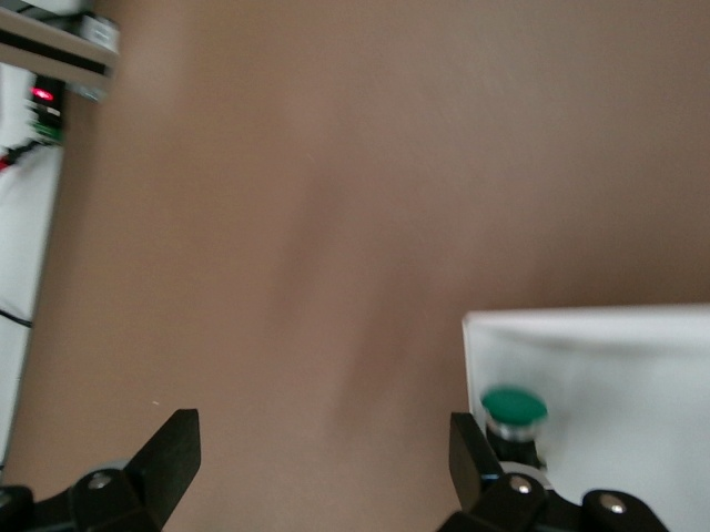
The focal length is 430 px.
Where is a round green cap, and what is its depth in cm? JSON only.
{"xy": [511, 405], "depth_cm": 29.1}
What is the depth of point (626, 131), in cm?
30.0
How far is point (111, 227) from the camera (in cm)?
45.8
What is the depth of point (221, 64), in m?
0.392
